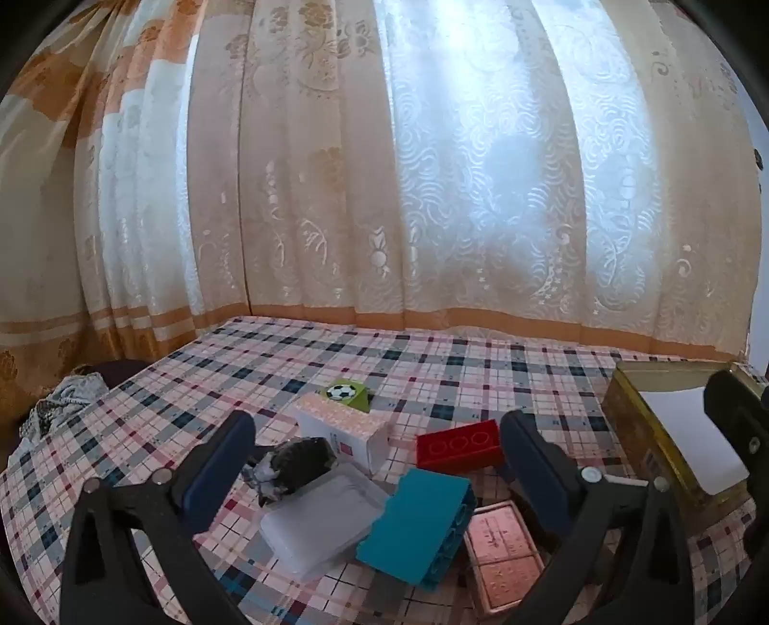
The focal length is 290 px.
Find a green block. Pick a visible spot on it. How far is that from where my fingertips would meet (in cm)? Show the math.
Where the fingertips would meet: at (375, 405), depth ≈ 13.1 cm
Green block: at (351, 393), depth ≈ 25.7 cm
Forward = object depth - fingertip depth = 25.7 - 13.1 = 12.6 cm
Right of the fingertips ≈ -2.2 cm
Down from the fingertips ≈ 2.3 cm
Straight-line distance = √(forward² + right² + down²) = √(12.6² + (-2.2)² + 2.3²) = 13.0 cm
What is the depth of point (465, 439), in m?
0.20
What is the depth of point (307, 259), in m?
0.47
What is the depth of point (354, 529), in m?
0.14
